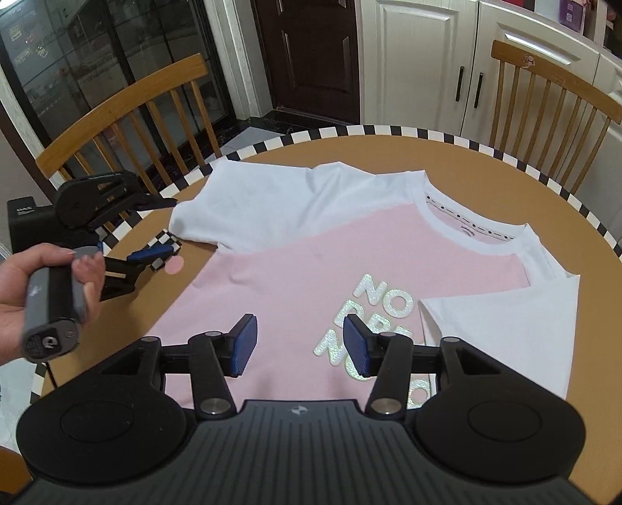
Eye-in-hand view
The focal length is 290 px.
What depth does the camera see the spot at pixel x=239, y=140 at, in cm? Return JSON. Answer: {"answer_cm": 181.5}
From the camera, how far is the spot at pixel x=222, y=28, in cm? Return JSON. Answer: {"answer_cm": 134.0}
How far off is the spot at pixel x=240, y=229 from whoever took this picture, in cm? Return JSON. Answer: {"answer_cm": 31.8}
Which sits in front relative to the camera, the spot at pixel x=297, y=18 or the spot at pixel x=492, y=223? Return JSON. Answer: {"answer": "spot at pixel x=492, y=223"}
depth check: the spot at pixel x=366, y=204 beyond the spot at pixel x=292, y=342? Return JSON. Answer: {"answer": true}
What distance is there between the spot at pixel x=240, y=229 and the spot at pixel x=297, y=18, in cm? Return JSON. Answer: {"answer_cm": 170.4}
